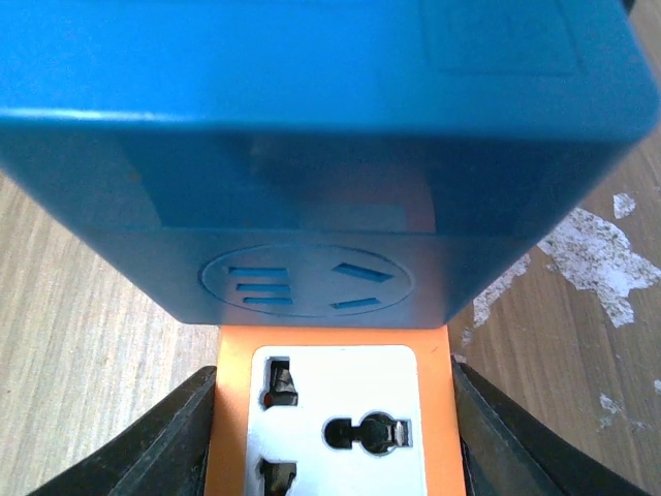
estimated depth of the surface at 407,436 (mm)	79
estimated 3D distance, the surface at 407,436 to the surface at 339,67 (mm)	71
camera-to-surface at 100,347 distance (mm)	116
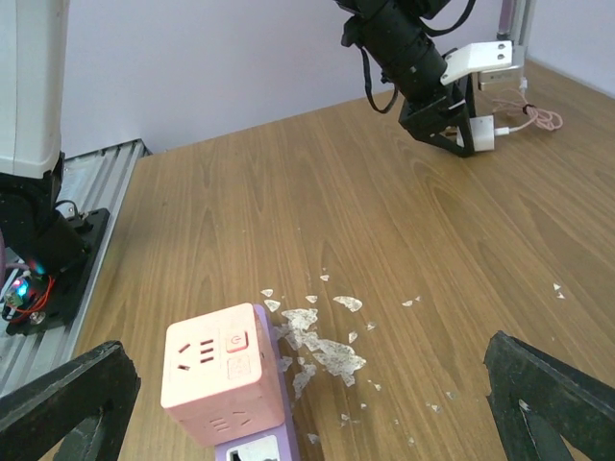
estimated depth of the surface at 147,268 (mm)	435
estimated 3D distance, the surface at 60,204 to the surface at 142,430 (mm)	389
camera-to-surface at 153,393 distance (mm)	315
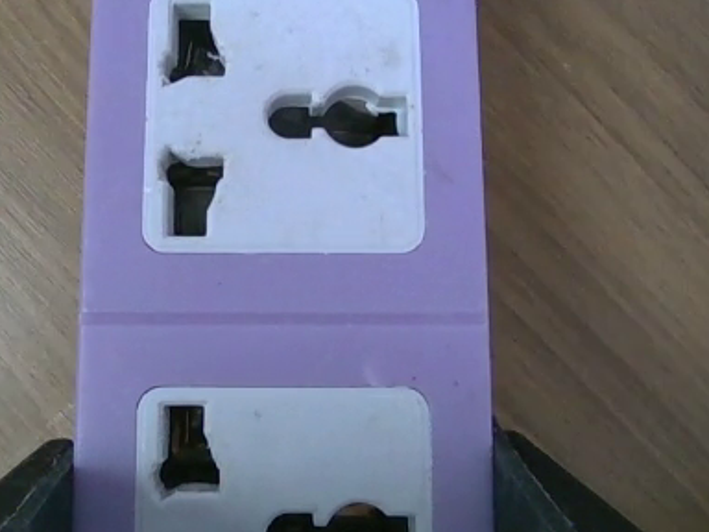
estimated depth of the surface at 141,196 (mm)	84
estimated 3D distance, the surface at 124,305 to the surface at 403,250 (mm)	33
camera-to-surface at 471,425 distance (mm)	85
